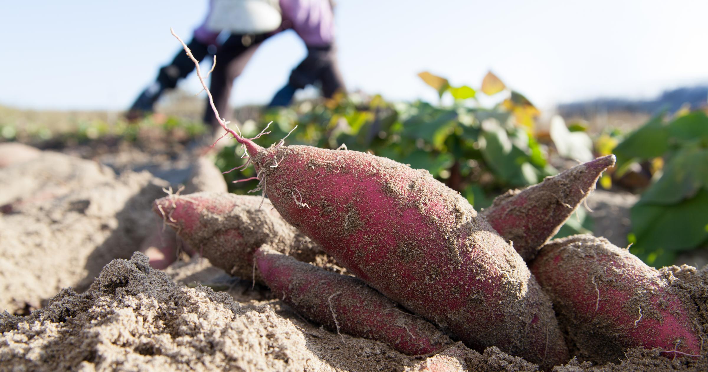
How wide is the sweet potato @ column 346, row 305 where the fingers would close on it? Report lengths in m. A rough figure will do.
0.03 m or so.
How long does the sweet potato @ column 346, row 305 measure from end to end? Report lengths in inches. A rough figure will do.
Roughly 5 in at its longest.
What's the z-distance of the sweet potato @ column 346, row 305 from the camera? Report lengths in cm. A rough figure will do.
The camera is 28 cm from the sweet potato @ column 346, row 305.
